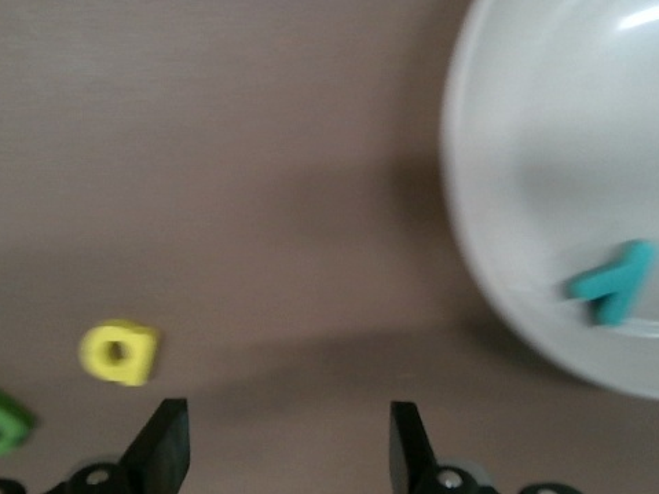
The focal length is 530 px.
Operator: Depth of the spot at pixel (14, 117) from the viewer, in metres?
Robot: The camera is 0.199 m from the spot at pixel (14, 117).
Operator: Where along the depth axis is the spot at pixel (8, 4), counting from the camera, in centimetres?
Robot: The spot at pixel (8, 4) sits about 18.9 cm away.
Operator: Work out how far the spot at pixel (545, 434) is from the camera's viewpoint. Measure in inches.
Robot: Depth: 9.1 in.
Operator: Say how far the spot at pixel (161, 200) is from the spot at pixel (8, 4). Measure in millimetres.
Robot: Approximately 89 mm.
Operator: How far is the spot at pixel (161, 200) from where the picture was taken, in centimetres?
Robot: It's 20.7 cm away.
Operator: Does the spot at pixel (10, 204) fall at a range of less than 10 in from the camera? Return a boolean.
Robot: True
